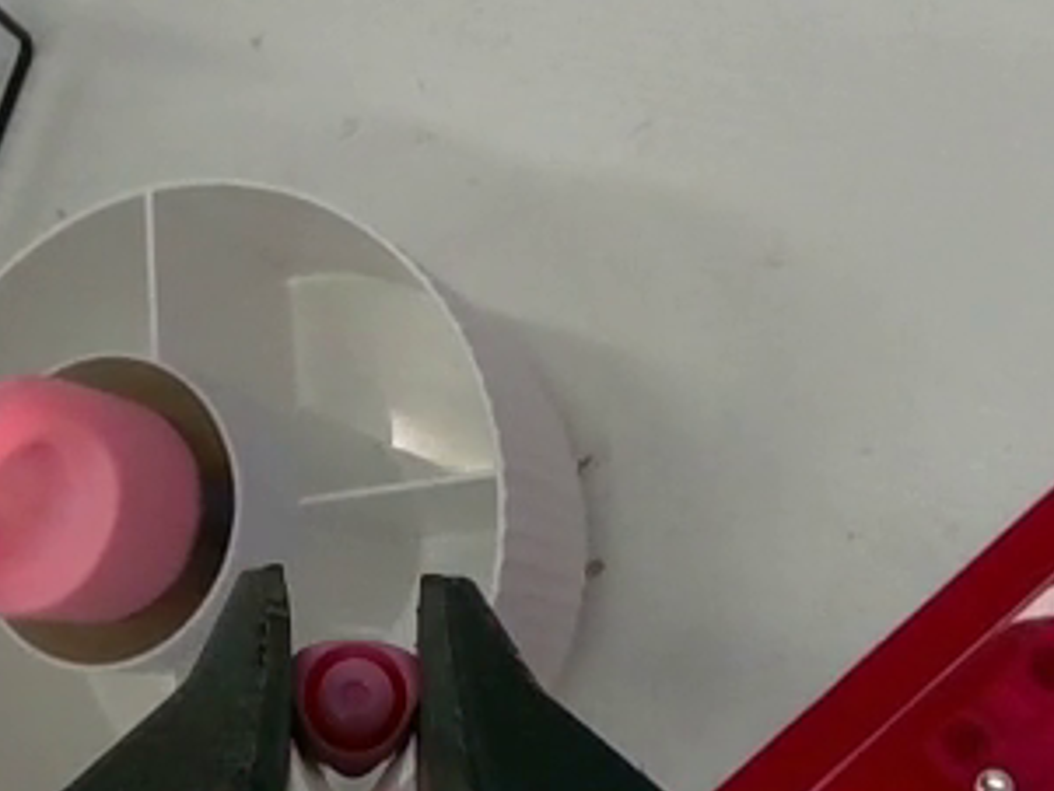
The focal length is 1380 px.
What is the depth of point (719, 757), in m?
0.32
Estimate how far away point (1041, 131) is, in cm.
32.2
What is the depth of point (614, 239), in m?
0.36
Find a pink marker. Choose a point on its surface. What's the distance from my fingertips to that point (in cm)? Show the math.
Where the fingertips would meet: pixel (352, 615), depth ≈ 14.9 cm
Pink marker: pixel (61, 484), depth ≈ 22.4 cm
Ahead = object depth - fingertip depth = 22.4 - 14.9 = 7.5 cm
Right of the fingertips ≈ -4.8 cm
Down from the fingertips ≈ -0.9 cm
Total distance = √(ahead² + right² + down²) = √(7.5² + (-4.8)² + (-0.9)²) = 8.9 cm
